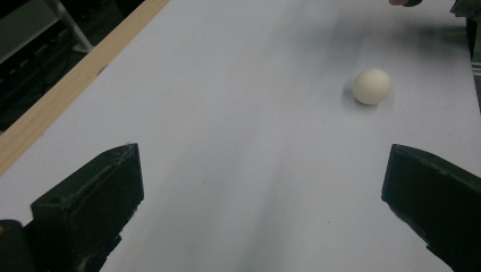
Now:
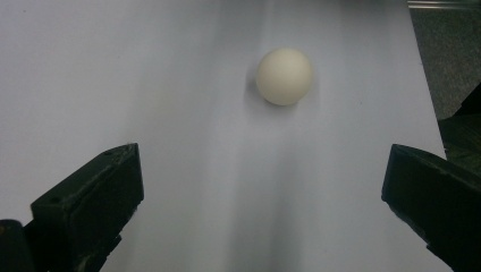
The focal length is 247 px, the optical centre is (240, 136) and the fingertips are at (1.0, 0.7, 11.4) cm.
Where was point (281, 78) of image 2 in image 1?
[371, 84]
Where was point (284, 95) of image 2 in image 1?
[370, 97]
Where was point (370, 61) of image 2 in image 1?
[434, 86]
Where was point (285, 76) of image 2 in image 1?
[373, 83]
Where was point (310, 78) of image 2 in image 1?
[389, 88]
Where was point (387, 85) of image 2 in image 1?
[444, 102]
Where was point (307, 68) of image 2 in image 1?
[388, 81]
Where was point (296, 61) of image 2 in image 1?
[381, 76]
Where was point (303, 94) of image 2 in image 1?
[383, 98]
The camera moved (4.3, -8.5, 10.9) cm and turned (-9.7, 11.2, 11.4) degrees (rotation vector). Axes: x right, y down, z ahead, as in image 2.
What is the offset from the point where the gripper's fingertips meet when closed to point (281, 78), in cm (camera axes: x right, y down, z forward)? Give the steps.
Match in image 1: (371, 84)
Lens distortion: small
Without the rotation = (371, 84) rotated by (9.7, -11.2, -11.4) degrees = (304, 24)
Parallax in y = 24 - 78 = -54 px
Pixels from centre = 24 - 136 = -112 px
Depth = (focal length * move down - pixels from centre * move ahead) / parallax = (247 * (-8.5) - (-112) * 10.9) / (-54) = (-2099.5 - (-1220.8)) / (-54) = -878.7 / (-54) = 16.3 cm
Right of the camera = (x - centre x) * depth / focal length = (281 - 240) * 16.3 / 247 = 2.7 cm
Down from the camera = (y - centre y) * depth / focal length = (78 - 136) * 16.3 / 247 = -3.8 cm
From the fingertips = (right, down, depth) - fingertips = (2.7, -3.8, 16.3) - (1.0, 0.7, 11.4) = (1.7, -4.5, 4.9) cm
Is that point where the fingertips would close? no
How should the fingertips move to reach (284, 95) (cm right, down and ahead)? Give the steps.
Match in image 1: (370, 97)
Lens distortion: small
Without the rotation = (370, 97) rotated by (9.7, -11.2, -11.4) degrees = (305, 37)
Parallax in y = 37 - 95 = -58 px
Pixels from centre = 37 - 136 = -99 px
Depth = (focal length * move down - pixels from centre * move ahead) / parallax = (247 * (-8.5) - (-99) * 10.9) / (-58) = (-2099.5 - (-1079.1)) / (-58) = -1020.4 / (-58) = 17.6 cm
Right of the camera = (x - centre x) * depth / focal length = (284 - 240) * 17.6 / 247 = 3.1 cm
Down from the camera = (y - centre y) * depth / focal length = (95 - 136) * 17.6 / 247 = -2.9 cm
From the fingertips = (right, down, depth) - fingertips = (3.1, -2.9, 17.6) - (1.0, 0.7, 11.4) = (2.1, -3.6, 6.2) cm
Is that point where the fingertips would close? no
